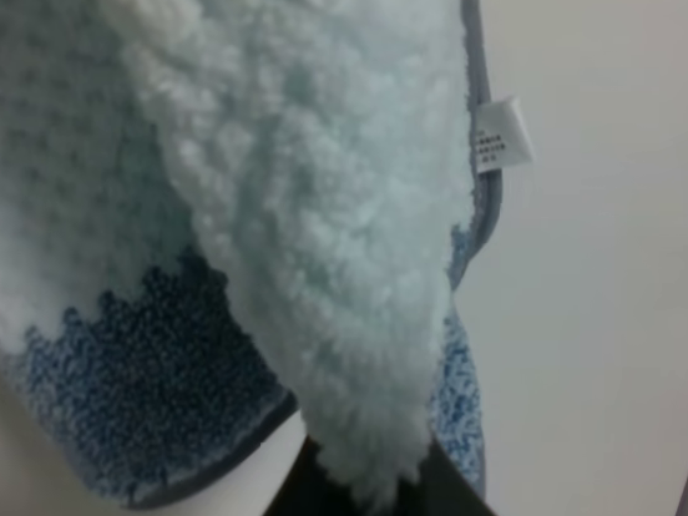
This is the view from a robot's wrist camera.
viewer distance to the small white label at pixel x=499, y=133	0.216 meters
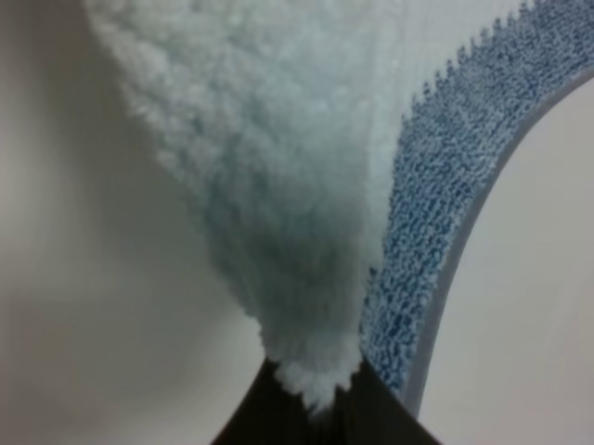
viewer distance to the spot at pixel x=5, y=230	0.175 meters
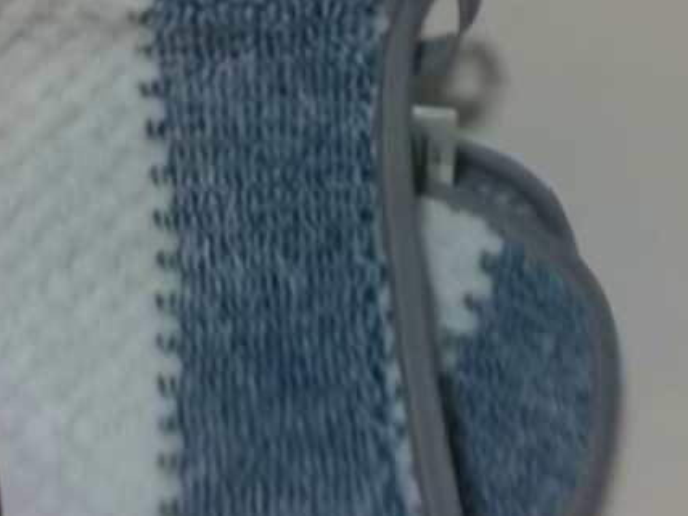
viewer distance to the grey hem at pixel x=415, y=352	0.182 meters
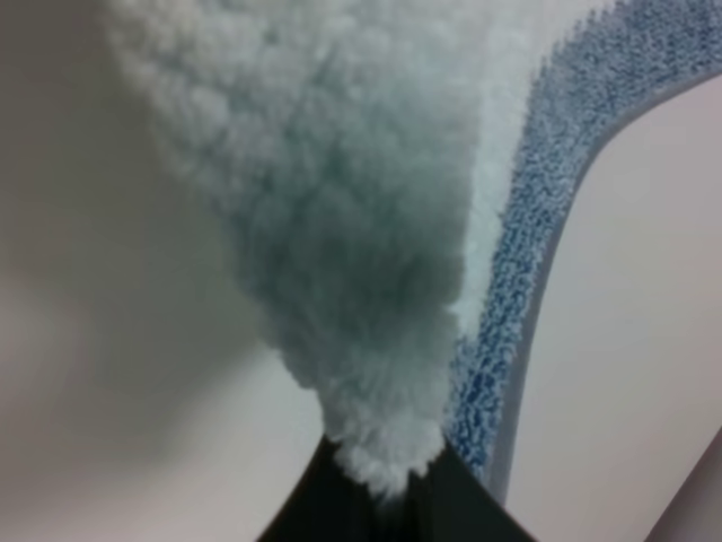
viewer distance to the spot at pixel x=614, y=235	0.282 meters
